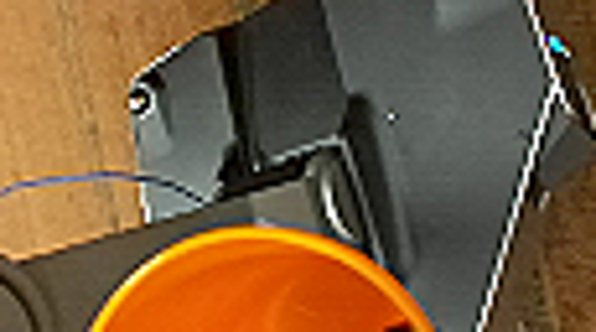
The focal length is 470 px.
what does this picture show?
a blurry close-up of a rounded bright orange object in front of some dark grey parts, with a brown wood-like surface behind them.

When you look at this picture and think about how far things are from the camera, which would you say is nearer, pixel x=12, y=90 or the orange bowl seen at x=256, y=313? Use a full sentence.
The nearer to the camera, of pixel x=12, y=90 and the orange bowl seen at x=256, y=313, is the orange bowl seen at x=256, y=313.

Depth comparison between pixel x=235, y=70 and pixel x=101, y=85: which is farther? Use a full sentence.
Of pixel x=235, y=70 and pixel x=101, y=85, the one farther from the camera is pixel x=101, y=85.

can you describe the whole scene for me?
a bright orange, rounded object that looks like a bowl or cup is at the bottom, cut off by the edge of the photo. behind it are angular dark grey parts, with a thin bluish wire curving in from the left. the background is a brown surface that looks like wood, and the whole image is quite blurry.

